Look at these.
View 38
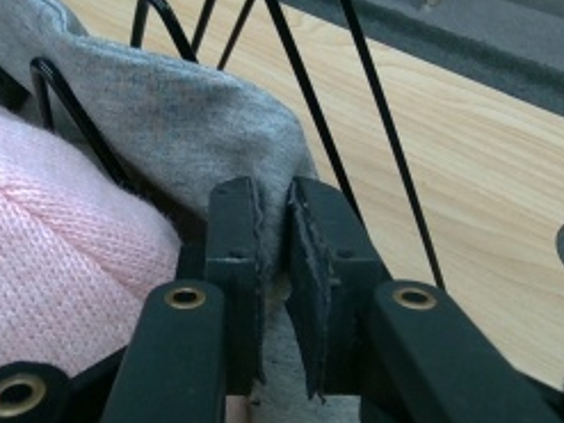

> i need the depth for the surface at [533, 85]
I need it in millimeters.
roughly 1180 millimeters
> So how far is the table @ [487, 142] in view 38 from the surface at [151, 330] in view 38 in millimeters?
roughly 303 millimeters
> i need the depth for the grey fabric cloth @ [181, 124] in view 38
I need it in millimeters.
roughly 103 millimeters
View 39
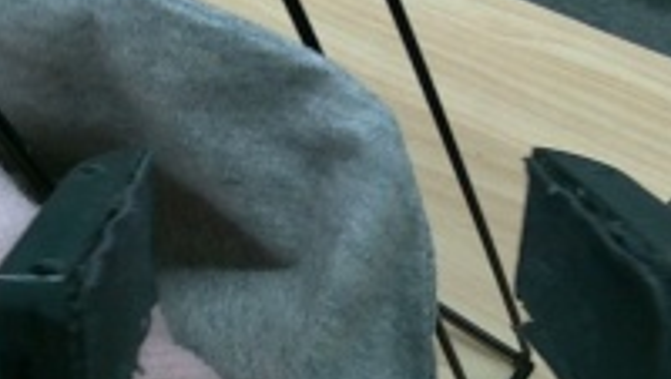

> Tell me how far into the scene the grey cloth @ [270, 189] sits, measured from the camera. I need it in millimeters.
roughly 131 millimeters
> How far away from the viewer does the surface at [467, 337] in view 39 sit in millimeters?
roughly 267 millimeters
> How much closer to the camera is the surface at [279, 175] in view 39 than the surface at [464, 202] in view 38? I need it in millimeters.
167 millimeters
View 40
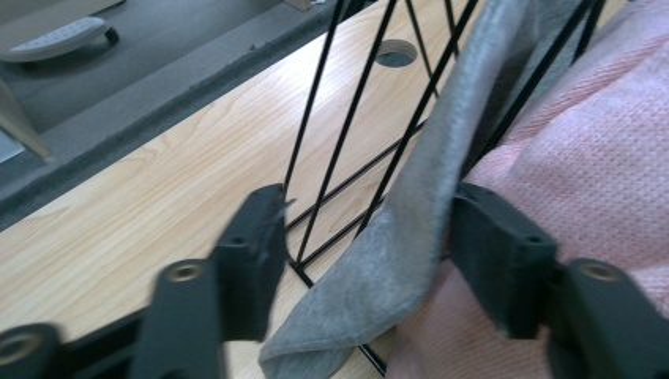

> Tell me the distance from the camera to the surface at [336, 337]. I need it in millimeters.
roughly 141 millimeters
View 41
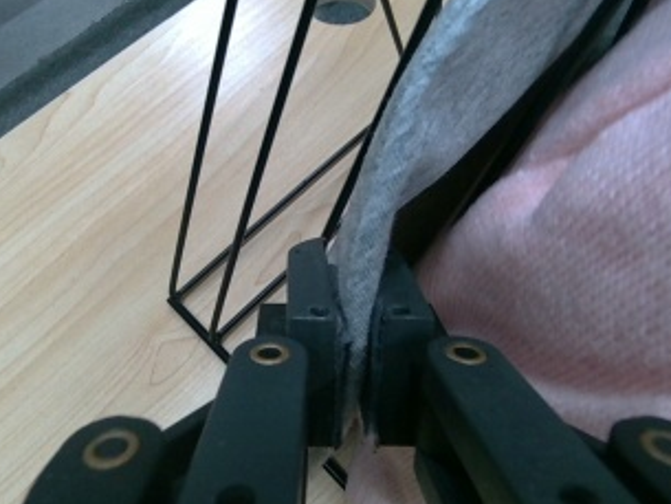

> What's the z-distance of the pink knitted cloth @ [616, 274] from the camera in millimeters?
roughly 82 millimeters
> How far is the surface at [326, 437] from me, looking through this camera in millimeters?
roughly 82 millimeters
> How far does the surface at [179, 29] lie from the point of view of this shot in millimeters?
roughly 321 millimeters
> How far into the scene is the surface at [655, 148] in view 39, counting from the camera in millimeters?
roughly 317 millimeters
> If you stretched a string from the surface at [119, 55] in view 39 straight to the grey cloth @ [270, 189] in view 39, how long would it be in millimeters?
roughly 35 millimeters
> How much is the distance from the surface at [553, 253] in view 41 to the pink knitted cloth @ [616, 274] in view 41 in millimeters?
roughly 11 millimeters
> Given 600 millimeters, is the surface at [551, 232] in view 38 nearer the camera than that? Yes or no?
yes
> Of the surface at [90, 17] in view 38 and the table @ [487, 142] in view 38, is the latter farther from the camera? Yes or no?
no
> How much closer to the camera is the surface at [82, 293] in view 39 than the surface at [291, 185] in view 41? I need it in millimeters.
201 millimeters
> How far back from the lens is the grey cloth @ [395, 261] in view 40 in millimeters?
roughly 109 millimeters
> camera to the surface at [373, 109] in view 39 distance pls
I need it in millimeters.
roughly 124 millimeters
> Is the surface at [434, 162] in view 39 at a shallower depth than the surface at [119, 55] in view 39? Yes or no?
no
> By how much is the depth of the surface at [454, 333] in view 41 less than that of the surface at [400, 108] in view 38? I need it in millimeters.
241 millimeters
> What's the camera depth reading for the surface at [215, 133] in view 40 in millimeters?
roughly 317 millimeters
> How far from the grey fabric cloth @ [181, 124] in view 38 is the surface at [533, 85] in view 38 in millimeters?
roughly 1257 millimeters
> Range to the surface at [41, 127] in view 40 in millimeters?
roughly 1195 millimeters
